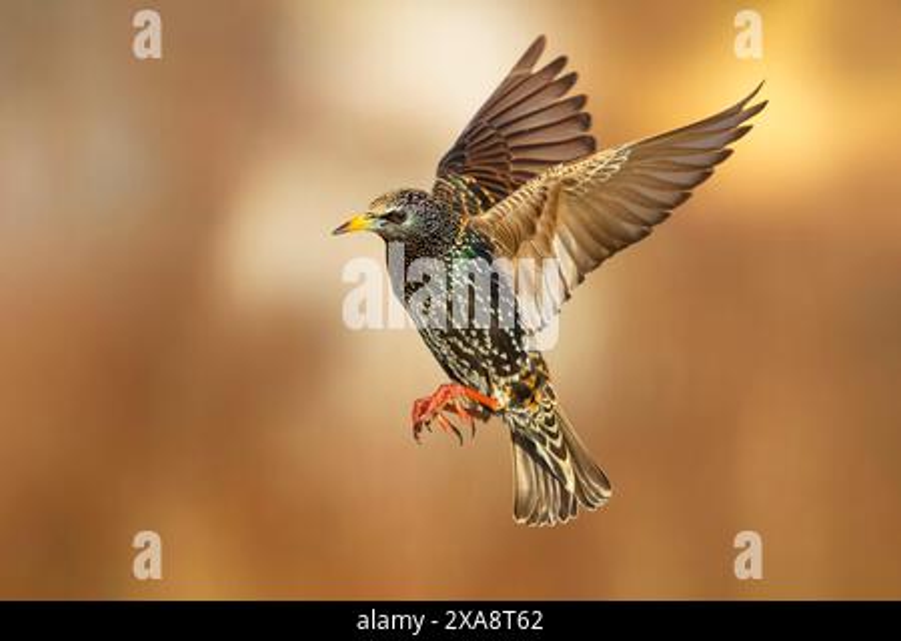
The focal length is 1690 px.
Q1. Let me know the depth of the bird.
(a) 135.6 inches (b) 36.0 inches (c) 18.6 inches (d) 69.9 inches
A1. (b)

